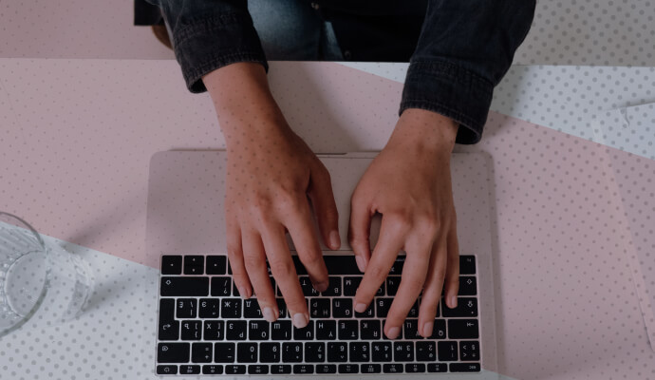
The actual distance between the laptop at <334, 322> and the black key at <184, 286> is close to 135 mm.
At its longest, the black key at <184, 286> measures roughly 42 mm.
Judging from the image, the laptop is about 304 mm long.
